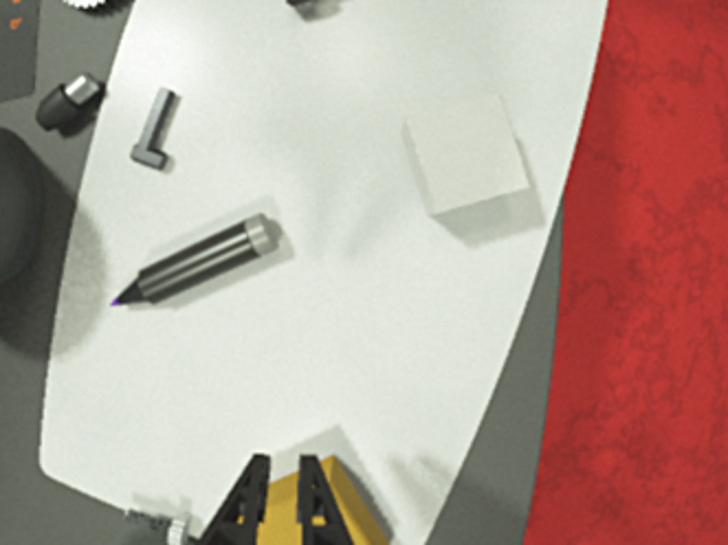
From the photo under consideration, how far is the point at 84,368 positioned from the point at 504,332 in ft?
0.69

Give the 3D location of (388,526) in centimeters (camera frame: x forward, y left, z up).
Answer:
(24.8, -1.5, -13.0)

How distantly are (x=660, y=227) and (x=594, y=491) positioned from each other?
0.55 m

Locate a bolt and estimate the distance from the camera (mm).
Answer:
(163, 524), 237 mm

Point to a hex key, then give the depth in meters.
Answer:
(152, 132), 0.219 meters

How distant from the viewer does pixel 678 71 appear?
874 mm

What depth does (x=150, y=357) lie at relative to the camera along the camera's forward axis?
239 millimetres

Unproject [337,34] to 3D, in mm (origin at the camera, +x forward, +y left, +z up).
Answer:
(221, 10, 108)

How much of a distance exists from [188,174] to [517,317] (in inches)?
6.48

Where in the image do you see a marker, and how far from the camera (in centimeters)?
[201,262], 21.5 centimeters

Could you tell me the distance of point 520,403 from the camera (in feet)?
0.79

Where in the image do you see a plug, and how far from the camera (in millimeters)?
[64,102], 209 millimeters

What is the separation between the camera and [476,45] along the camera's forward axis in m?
0.22

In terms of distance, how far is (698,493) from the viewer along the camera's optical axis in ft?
3.20

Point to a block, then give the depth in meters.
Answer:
(287, 535), 0.218 meters

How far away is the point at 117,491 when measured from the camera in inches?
9.77

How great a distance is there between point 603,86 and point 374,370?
2.879 feet

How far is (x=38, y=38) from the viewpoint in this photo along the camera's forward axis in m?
0.22

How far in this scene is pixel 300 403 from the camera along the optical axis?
0.24 m
